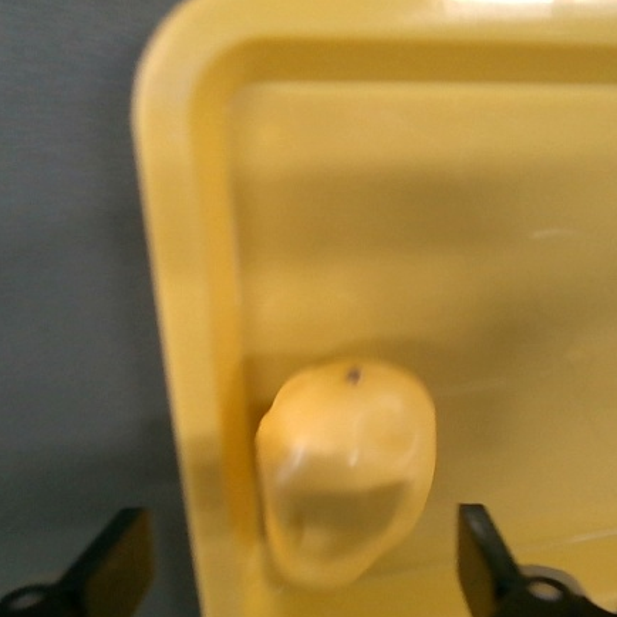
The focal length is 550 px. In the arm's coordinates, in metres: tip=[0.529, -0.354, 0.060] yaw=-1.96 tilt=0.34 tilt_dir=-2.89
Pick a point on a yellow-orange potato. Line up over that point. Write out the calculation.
Yellow-orange potato: pixel (343, 465)
Where the gripper would land: (290, 477)
Offset right in the image ≈ 0.019 m
Offset up in the image ≈ 0.003 m
Image right, in the arm's axes = (cos(yaw), sin(yaw)) = (cos(-1.96), sin(-1.96)) = (-0.379, -0.925)
Image up, in the arm's axes = (-sin(yaw), cos(yaw)) = (0.925, -0.379)
Move = offset right × image right + offset up × image up = 0.019 × (-0.379, -0.925) + 0.003 × (0.925, -0.379) = (-0.004, -0.019) m
New position = tip + move = (0.529, -0.354) + (-0.004, -0.019) = (0.525, -0.373) m
Length of the move = √((-0.004)² + (-0.019)²) = 0.019 m
Lined up before the move (within 0.02 m)? 0.019 < 0.02, so yes
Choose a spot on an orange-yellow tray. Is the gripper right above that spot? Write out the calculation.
Orange-yellow tray: pixel (563, 245)
Where the gripper would land: (290, 477)
Offset right in the image ≈ 0.117 m
Offset up in the image ≈ 0.071 m
Image right, in the arm's axes = (cos(yaw), sin(yaw)) = (cos(-1.96), sin(-1.96)) = (-0.379, -0.925)
Image up, in the arm's axes = (-sin(yaw), cos(yaw)) = (0.925, -0.379)
Move = offset right × image right + offset up × image up = 0.117 × (-0.379, -0.925) + 0.071 × (0.925, -0.379) = (0.021, -0.135) m
New position = tip + move = (0.529, -0.354) + (0.021, -0.135) = (0.550, -0.489) m
Length of the move = √(0.021² + (-0.135)²) = 0.137 m
Lined up (within 0.02 m)? 0.137 ≥ 0.02, so no
